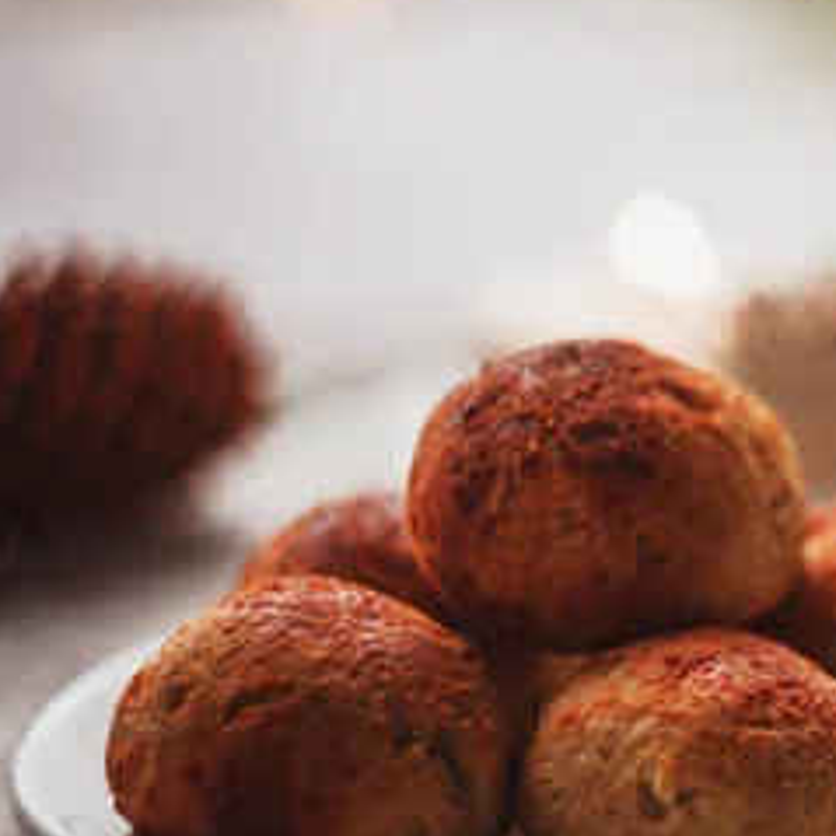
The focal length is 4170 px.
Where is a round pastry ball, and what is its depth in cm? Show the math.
Position in the image: (316, 746)
Endpoints: (117, 718), (512, 771)
Apparent size = √((512 - 117)² + (771 - 718)²) = 399 px
Real size ≈ 5.3 cm
Distance from the camera = focal length × real size / apparent size = 4170 × 5.3 / 399 = 55.4 cm
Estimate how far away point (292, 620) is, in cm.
56.0
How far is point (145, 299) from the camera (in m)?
0.780
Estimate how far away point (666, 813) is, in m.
0.545
